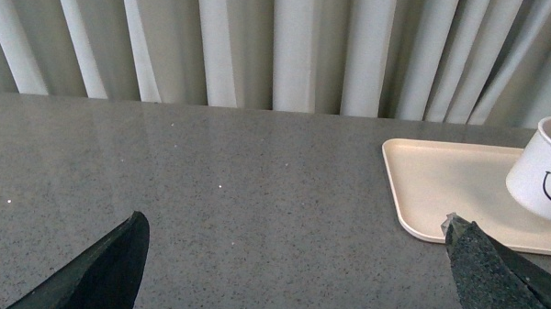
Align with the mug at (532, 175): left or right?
Right.
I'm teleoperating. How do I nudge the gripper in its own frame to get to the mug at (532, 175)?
27.8 centimetres to the right / 14.6 centimetres down / 24.0 centimetres forward.
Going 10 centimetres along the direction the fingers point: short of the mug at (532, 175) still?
Yes.
